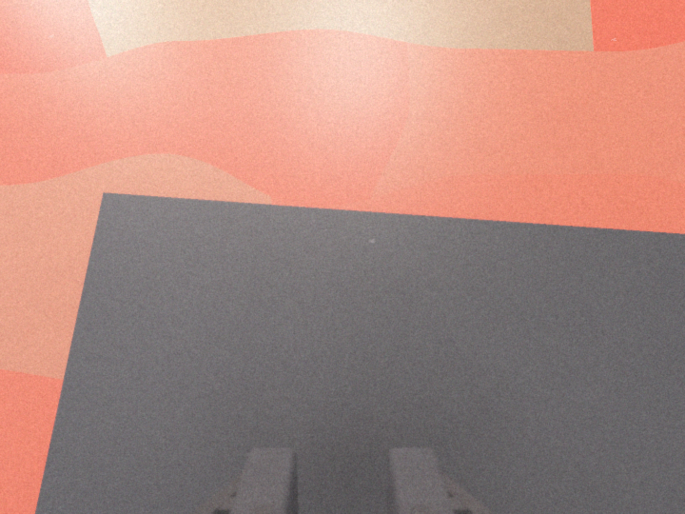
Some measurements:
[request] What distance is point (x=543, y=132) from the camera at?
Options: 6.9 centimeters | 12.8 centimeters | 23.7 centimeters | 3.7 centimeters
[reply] 12.8 centimeters
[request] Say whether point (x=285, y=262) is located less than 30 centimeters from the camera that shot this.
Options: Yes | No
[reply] Yes
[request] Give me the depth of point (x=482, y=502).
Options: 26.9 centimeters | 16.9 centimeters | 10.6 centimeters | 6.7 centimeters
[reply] 10.6 centimeters
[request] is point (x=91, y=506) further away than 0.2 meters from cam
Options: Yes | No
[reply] No
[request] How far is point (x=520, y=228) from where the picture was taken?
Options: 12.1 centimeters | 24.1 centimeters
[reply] 12.1 centimeters
